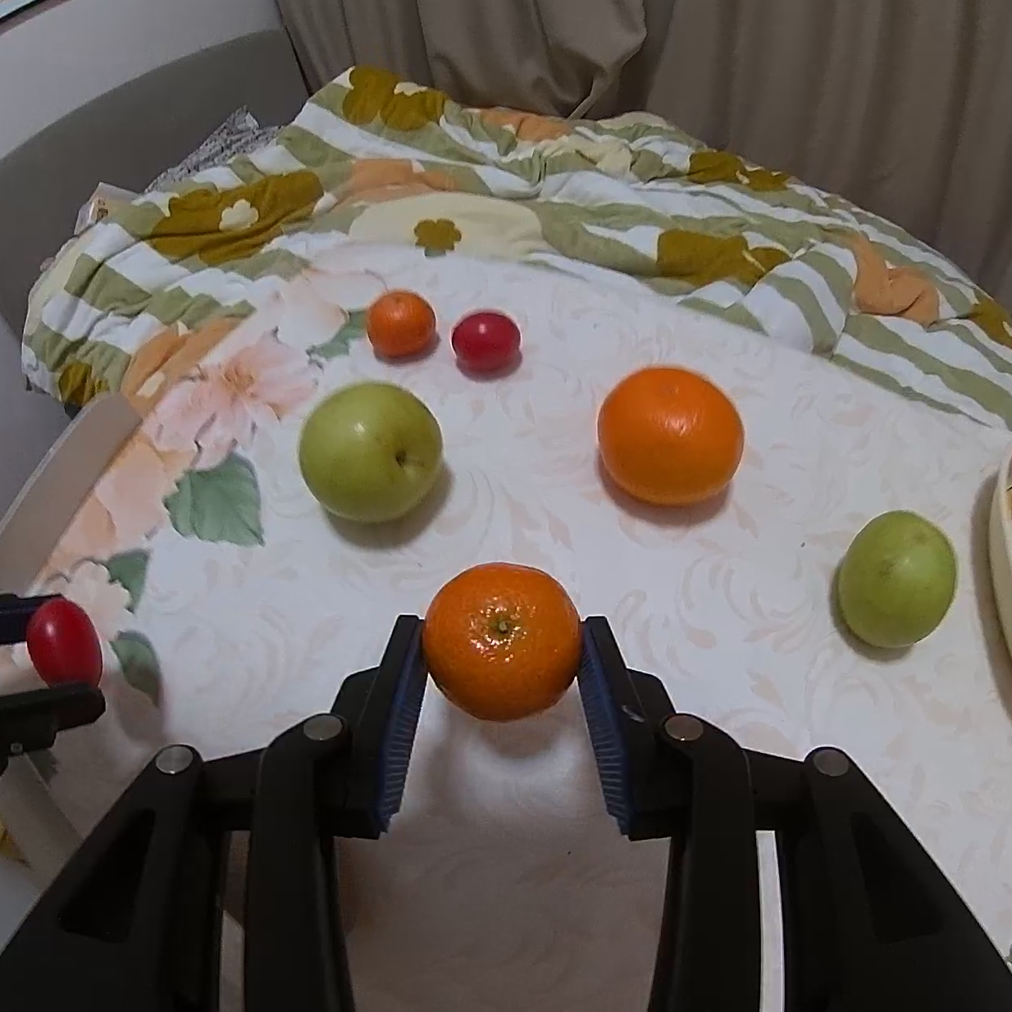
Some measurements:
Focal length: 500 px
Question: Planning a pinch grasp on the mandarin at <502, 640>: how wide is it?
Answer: 3.5 cm

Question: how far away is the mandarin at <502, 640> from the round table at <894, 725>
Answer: 17.2 cm

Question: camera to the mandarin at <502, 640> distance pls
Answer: 10.0 cm

